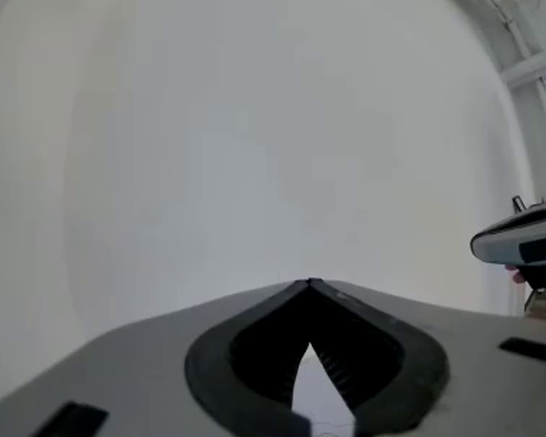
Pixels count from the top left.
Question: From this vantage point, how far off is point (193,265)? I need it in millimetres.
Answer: approx. 418 mm

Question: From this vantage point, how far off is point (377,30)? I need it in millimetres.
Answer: approx. 563 mm

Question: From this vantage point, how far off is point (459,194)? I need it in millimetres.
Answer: approx. 660 mm

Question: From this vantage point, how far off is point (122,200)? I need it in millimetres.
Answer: approx. 379 mm

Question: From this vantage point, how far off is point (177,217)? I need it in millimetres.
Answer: approx. 410 mm

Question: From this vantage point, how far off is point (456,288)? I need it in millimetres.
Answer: approx. 646 mm

